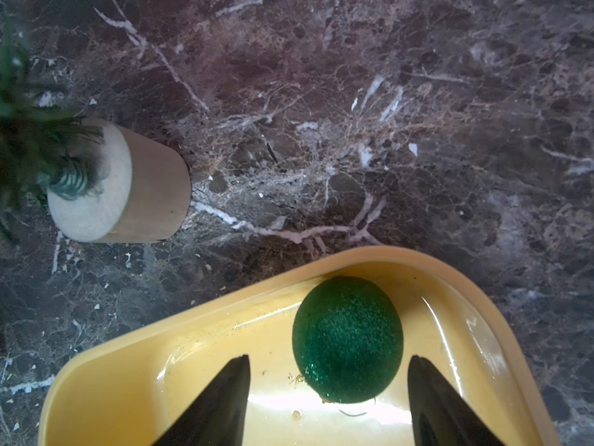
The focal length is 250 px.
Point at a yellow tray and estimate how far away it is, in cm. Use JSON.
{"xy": [123, 389], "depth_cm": 16.2}
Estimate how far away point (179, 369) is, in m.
0.185
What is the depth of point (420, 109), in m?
0.161
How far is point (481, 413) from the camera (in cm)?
13.2
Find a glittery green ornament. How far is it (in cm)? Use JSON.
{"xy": [348, 338], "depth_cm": 10.8}
